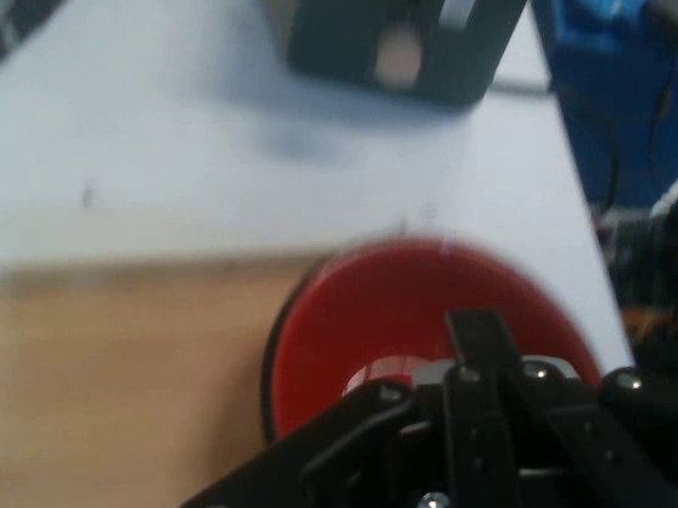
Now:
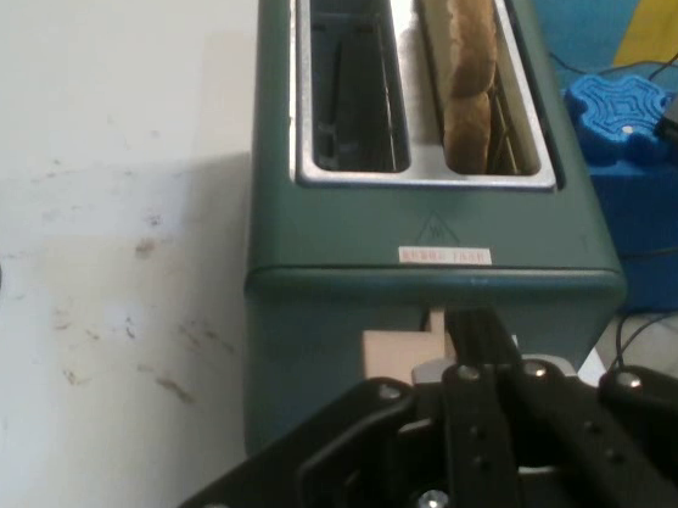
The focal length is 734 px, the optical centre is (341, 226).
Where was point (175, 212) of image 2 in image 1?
out of view
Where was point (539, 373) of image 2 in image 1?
on the gripper
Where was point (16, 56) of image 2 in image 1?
out of view
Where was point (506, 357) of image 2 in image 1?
on the gripper
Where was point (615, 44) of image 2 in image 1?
out of view
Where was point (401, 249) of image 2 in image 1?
out of view
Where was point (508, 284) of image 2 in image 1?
out of view
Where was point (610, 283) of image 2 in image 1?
out of view
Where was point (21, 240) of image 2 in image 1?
out of view
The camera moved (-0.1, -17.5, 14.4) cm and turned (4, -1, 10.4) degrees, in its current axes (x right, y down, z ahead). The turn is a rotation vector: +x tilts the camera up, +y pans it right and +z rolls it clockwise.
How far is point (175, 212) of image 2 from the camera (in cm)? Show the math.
Match in image 1: out of view, so can't triangulate
Depth by eye ~ 45.0 cm
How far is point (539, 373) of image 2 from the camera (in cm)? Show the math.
Match in image 1: it moves with the camera, so can't triangulate
Depth by eye ~ 13.7 cm
